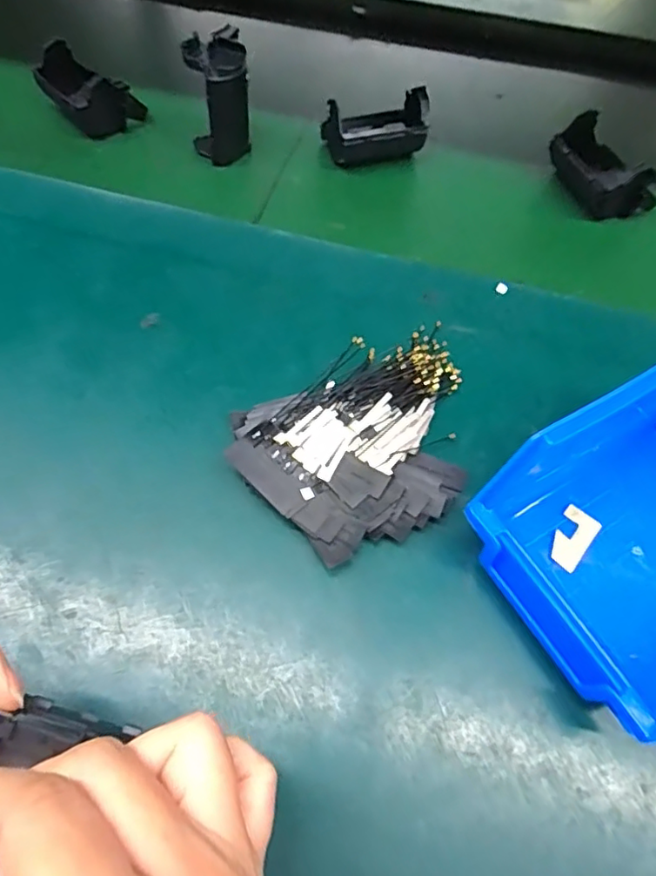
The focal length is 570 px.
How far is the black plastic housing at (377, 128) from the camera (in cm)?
41.5
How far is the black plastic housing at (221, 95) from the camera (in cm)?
38.8
